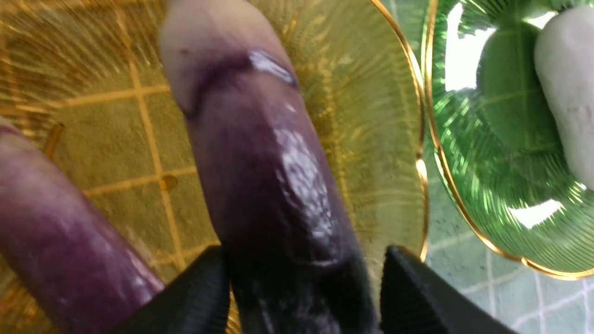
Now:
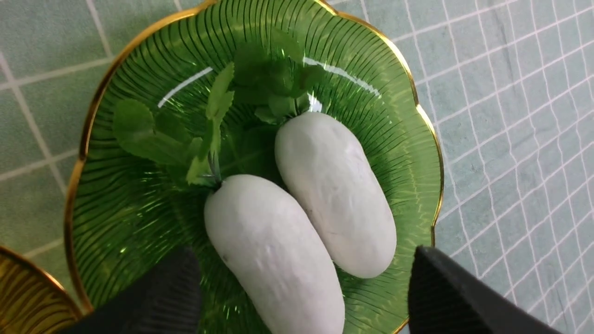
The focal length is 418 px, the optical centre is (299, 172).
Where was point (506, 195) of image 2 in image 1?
out of view
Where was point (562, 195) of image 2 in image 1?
out of view
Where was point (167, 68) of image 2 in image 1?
out of view
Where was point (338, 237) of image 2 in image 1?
out of view
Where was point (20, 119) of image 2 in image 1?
out of view
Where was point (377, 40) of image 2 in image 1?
out of view
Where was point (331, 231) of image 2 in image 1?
out of view
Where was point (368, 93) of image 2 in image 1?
out of view
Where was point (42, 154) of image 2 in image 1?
out of view
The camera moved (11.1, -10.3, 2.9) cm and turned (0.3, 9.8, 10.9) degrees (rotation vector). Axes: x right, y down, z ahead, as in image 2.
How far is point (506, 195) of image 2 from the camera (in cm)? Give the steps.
In image 1: out of view, so can't triangulate
Depth by eye ≈ 41.7 cm
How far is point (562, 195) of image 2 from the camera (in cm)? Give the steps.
In image 1: out of view, so can't triangulate
Depth by eye ≈ 47.7 cm
